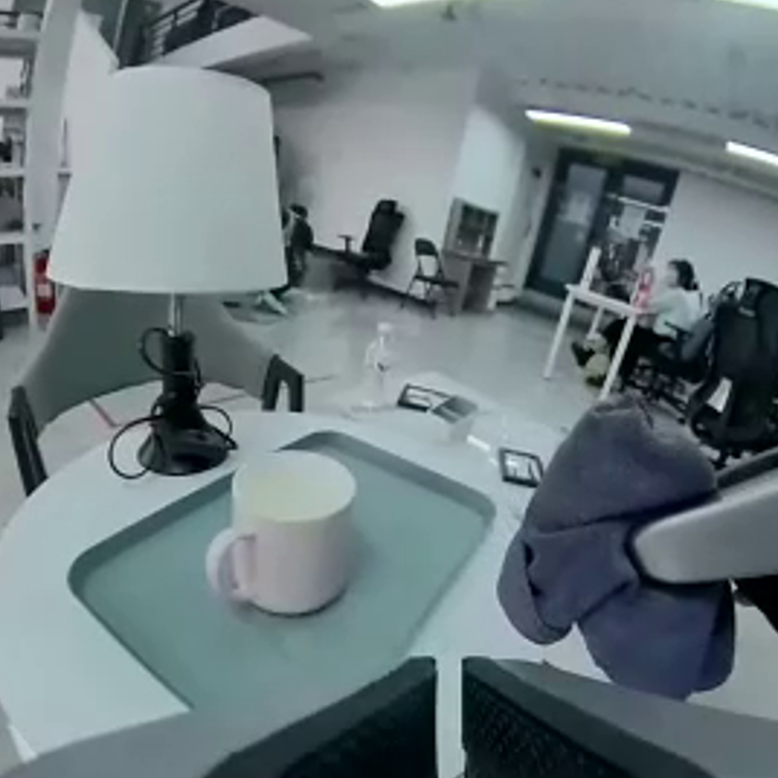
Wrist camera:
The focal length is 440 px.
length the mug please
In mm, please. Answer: 118
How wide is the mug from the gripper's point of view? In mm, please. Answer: 82
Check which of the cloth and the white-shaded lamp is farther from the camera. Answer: white-shaded lamp
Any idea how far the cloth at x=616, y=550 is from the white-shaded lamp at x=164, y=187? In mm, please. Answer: 357
